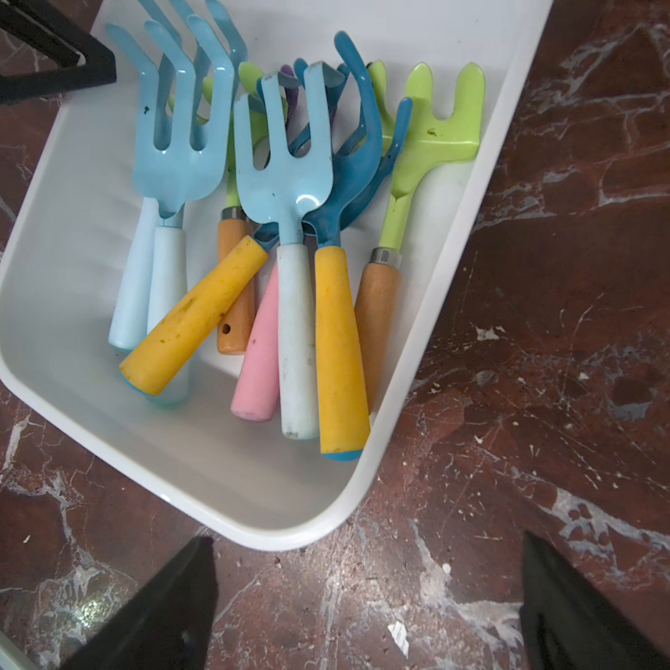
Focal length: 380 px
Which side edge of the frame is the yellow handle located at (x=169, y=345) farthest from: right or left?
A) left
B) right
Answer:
B)
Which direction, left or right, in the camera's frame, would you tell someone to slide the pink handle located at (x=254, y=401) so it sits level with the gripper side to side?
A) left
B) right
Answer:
B)
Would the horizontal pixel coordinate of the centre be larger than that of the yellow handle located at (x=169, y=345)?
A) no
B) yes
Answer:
B)
